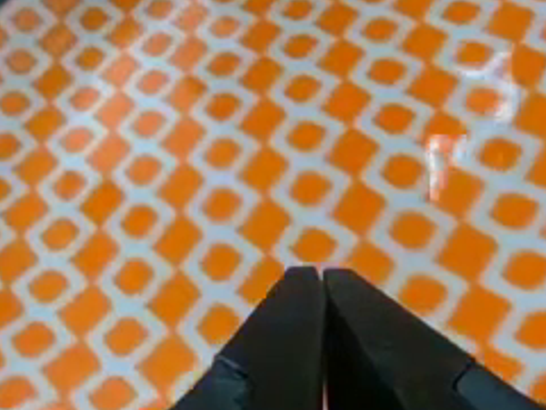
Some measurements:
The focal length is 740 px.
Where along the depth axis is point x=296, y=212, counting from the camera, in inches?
Maybe 7.3 inches.
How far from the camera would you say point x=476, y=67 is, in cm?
It's roughly 19.2 centimetres from the lens.
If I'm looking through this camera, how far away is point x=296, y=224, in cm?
18.5 centimetres, roughly.
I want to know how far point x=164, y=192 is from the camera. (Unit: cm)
I'd say 20.2 centimetres.
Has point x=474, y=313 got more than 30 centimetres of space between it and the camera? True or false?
False
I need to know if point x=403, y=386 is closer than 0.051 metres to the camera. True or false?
False
